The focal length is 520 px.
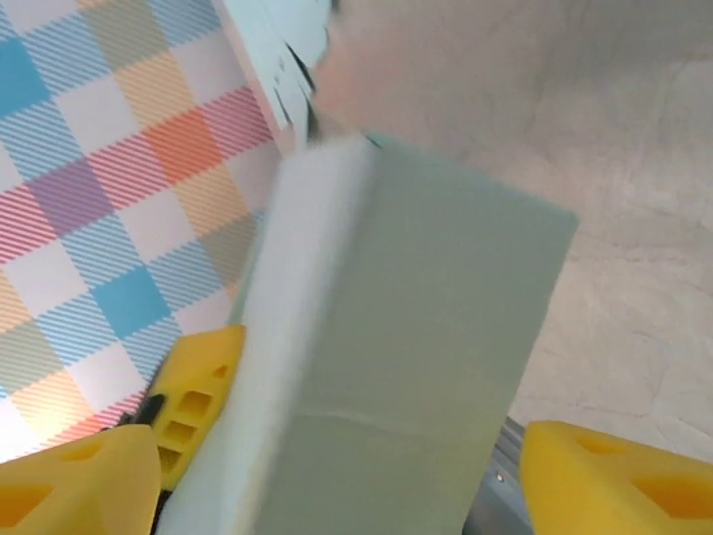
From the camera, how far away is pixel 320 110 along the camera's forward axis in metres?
0.456

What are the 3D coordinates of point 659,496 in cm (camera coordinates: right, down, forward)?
(4.1, 3.1, 7.4)

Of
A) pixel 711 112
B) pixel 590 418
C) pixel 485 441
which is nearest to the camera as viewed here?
pixel 485 441

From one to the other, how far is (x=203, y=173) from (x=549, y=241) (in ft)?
2.406

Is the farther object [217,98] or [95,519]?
[217,98]

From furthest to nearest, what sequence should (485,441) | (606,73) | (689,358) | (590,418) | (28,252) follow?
(28,252)
(590,418)
(689,358)
(606,73)
(485,441)

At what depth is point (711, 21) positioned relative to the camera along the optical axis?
129 mm

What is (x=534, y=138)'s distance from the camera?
21.1cm

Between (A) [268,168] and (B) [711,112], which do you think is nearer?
(B) [711,112]

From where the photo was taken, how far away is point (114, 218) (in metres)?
0.728

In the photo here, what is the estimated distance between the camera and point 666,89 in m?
0.148

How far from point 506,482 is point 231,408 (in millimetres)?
372

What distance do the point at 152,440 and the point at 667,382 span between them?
0.199 meters

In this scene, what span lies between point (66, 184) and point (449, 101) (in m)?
0.635

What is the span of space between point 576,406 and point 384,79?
0.215 m

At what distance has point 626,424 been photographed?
0.828 feet

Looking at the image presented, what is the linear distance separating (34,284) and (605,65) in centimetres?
76.7

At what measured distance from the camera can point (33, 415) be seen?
0.736m

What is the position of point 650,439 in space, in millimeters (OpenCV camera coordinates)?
(132, 77, 241)

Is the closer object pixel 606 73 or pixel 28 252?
pixel 606 73

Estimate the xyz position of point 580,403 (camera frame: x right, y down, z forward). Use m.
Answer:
(0.119, 0.073, 0.285)

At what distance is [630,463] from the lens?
75 millimetres

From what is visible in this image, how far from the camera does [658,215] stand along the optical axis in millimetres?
174
